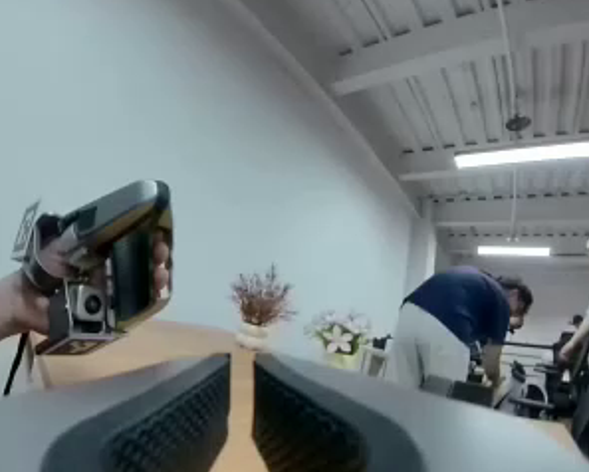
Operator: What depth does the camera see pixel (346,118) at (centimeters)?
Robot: 261.8 cm
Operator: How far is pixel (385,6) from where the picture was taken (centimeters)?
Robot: 184.0 cm
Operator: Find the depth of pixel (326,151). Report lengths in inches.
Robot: 99.7 in
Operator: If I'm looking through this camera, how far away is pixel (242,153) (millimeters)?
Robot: 1786 mm
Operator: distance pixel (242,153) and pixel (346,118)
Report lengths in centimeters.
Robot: 128.3 cm
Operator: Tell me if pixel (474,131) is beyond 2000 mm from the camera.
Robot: yes
